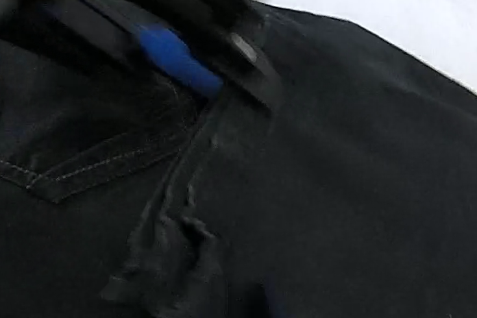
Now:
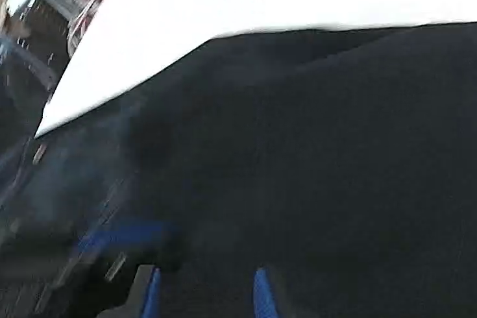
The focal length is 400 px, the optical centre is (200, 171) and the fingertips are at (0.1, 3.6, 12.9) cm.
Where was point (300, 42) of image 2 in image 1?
[436, 83]
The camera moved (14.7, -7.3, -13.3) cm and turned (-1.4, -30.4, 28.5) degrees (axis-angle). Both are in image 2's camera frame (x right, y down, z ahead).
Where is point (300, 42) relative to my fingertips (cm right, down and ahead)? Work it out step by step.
Same point in image 1: (436, 83)
Lens distortion: too large to triangulate
Depth ~ 25.0 cm
Right of the camera ~ 6.7 cm
Down from the camera ~ -8.6 cm
Offset = (right, down, depth) - fingertips = (6.7, -8.6, 25.0) - (0.1, 3.6, 12.9) = (6.6, -12.2, 12.1) cm
Is that point where the fingertips would close? no
